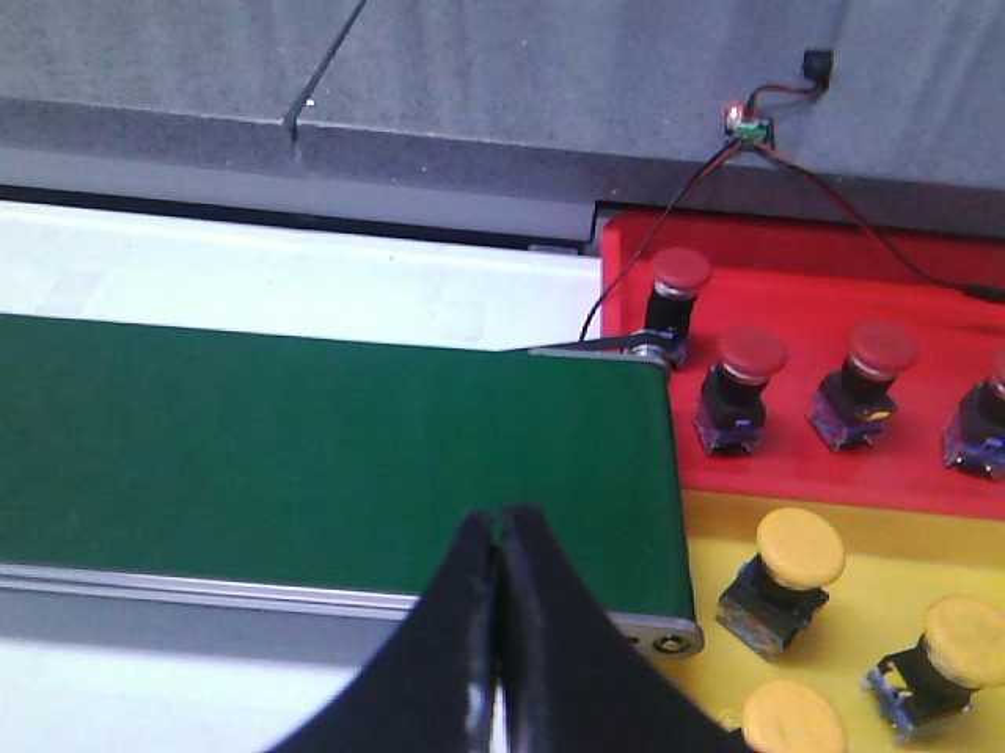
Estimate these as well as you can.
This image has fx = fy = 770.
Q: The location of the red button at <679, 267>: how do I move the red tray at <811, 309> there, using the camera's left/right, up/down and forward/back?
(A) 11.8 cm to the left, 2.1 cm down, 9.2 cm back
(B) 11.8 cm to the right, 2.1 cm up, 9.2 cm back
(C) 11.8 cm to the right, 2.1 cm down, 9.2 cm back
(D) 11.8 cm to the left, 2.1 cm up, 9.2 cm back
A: (D)
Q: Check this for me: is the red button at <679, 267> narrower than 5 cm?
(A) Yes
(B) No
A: (A)
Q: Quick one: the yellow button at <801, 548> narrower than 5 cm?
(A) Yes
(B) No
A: (A)
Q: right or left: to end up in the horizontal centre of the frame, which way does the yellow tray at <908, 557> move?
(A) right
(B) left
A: (B)
